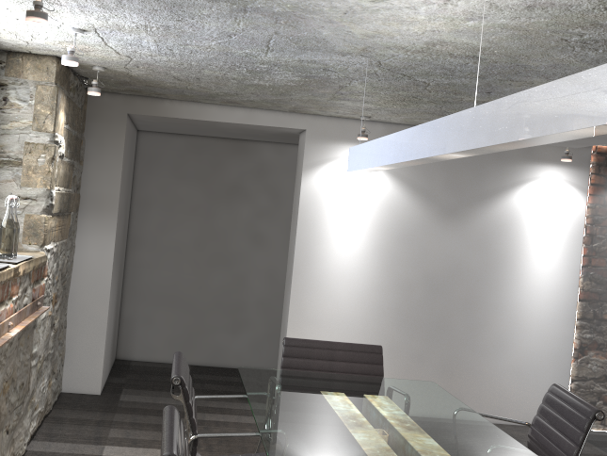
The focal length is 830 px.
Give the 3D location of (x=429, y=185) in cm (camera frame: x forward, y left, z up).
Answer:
(622, -93, 32)

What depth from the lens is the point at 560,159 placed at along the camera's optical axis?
250 inches

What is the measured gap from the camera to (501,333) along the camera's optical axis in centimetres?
633

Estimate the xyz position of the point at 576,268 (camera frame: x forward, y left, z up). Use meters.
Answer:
(6.40, -2.05, -0.30)

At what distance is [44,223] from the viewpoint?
14.8 ft

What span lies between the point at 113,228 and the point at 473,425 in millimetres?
3491

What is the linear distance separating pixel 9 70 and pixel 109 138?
4.77ft

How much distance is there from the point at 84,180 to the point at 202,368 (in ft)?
7.22

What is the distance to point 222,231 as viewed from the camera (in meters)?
7.36

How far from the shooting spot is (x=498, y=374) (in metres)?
6.34

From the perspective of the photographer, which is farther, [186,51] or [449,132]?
[186,51]

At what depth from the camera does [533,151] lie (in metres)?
6.32

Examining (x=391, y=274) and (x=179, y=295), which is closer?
(x=391, y=274)

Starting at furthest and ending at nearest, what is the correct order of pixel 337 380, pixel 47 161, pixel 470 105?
pixel 470 105
pixel 47 161
pixel 337 380

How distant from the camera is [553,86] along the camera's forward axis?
1733 mm

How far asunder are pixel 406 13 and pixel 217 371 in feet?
15.9

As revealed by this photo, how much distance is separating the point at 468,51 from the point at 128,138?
3.43 m

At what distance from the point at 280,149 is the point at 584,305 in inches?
112

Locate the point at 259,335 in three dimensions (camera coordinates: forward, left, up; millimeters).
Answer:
(7440, 396, -958)

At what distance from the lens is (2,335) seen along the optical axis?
3445 mm

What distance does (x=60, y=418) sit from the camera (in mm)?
5187

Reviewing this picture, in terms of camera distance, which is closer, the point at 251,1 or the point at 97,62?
the point at 251,1

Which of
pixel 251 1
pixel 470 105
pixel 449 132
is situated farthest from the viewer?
pixel 470 105
